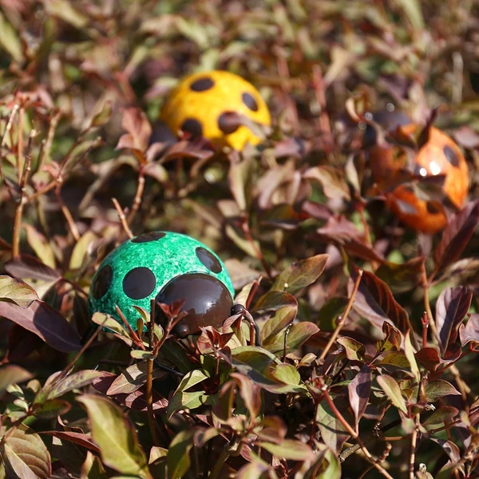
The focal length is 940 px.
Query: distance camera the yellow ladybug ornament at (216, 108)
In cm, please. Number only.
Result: 78.6
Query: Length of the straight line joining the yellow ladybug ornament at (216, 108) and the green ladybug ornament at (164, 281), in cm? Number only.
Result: 23.4
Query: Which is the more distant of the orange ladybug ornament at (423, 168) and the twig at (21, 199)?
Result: orange ladybug ornament
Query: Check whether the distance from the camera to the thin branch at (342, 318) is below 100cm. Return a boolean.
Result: True
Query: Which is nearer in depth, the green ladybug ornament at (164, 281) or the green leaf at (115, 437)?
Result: green leaf
